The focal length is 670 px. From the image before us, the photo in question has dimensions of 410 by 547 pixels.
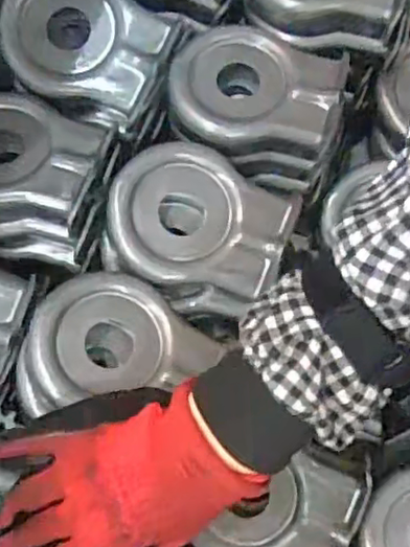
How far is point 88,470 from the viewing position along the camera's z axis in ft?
1.189

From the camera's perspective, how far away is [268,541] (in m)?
0.454

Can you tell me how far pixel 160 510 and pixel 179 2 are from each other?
0.385 meters

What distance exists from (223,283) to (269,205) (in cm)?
6.4

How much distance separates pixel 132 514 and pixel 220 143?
0.833 ft

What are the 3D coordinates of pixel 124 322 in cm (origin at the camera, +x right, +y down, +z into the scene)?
(-5.3, 3.2, 44.8)

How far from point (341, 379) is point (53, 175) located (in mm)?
256

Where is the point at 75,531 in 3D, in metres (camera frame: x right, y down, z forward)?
(-0.070, 0.139, 0.364)

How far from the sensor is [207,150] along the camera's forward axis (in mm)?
460

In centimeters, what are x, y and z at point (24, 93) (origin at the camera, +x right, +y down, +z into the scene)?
(-13.2, -13.2, 48.9)

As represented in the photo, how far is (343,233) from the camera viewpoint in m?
0.280

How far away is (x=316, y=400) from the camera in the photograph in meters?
0.294

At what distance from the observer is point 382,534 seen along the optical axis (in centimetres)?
45.1

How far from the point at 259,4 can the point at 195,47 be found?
5.9cm

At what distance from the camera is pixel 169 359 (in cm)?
43.5

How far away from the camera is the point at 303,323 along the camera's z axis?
296 mm

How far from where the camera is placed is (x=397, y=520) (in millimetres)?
454
